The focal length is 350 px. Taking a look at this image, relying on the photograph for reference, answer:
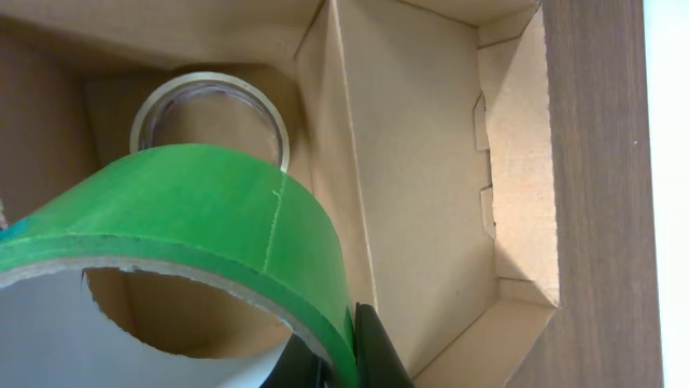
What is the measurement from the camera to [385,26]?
0.170 m

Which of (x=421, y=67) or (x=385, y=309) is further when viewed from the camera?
(x=421, y=67)

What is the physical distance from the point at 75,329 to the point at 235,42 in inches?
6.02

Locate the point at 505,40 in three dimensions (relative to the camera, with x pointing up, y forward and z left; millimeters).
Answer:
(98, 224, -106)

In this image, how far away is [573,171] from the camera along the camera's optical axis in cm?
32.2

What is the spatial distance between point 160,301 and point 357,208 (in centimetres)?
15.7

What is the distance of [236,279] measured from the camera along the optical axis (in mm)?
60

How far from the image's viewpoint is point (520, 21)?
216mm

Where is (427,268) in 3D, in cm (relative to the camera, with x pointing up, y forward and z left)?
(-4.2, 19.4, -4.8)

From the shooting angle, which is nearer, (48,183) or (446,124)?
(48,183)

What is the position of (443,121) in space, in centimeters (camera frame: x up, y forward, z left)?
(4.3, 20.9, -6.1)

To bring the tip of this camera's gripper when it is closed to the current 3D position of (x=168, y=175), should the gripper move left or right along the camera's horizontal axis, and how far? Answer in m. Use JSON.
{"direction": "left", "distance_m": 0.038}

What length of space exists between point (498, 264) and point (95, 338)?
0.240m

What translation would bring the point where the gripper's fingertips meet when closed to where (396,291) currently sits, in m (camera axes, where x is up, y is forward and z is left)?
(-0.015, 0.081, -0.028)

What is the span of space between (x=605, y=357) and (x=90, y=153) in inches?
18.93

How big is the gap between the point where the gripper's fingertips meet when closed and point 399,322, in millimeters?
91

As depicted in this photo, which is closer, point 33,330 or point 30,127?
point 33,330

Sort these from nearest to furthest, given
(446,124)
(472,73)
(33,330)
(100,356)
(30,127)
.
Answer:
1. (33,330)
2. (100,356)
3. (30,127)
4. (446,124)
5. (472,73)

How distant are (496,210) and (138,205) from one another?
0.788ft

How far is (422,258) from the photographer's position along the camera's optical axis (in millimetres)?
191

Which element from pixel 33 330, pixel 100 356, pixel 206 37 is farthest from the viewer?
pixel 206 37

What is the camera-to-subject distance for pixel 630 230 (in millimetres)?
348

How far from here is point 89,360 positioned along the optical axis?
10.2 cm

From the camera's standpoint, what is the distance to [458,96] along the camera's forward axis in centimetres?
22.1

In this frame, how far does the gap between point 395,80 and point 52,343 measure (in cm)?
16.6

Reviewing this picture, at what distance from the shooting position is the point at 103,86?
21.1 cm

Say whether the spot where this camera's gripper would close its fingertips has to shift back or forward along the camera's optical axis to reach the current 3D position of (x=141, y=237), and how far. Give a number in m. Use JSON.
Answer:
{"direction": "back", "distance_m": 0.039}
